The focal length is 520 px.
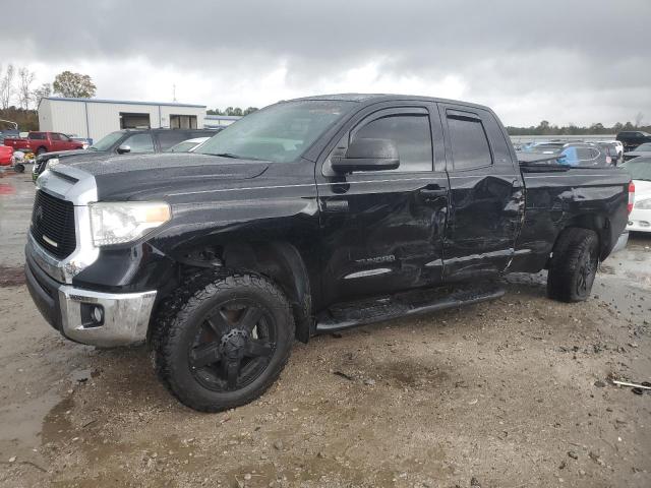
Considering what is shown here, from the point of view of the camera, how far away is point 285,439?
2.85 metres

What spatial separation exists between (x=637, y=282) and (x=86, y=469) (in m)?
6.39

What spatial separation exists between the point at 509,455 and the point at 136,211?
2.32 metres

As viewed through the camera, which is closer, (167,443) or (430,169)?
(167,443)

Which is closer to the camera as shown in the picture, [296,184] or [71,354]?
[296,184]

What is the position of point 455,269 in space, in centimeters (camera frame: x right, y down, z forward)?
(101, 20, 404)

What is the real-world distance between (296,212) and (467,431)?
1.60 m

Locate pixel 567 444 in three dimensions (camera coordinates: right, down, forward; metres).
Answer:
(1.33, 1.11, 2.87)

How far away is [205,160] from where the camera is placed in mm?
3287

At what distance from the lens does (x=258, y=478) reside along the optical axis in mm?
2521

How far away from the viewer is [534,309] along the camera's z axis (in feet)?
16.9

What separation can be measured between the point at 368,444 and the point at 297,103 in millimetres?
2579

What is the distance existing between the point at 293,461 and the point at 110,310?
1.20m

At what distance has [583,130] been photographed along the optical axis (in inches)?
2515

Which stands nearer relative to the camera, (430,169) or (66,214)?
(66,214)

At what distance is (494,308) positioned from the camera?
517 cm

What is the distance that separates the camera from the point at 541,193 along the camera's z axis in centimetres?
458

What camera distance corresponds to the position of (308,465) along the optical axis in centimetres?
264

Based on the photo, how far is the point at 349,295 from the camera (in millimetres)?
3541

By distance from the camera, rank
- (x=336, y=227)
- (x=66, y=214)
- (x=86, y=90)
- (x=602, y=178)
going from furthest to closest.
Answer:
(x=86, y=90) > (x=602, y=178) > (x=336, y=227) > (x=66, y=214)

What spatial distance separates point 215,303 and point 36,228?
1340mm

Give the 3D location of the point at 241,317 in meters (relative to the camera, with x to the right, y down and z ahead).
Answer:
(-0.49, 0.43, 3.03)

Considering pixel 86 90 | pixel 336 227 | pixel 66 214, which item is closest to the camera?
pixel 66 214
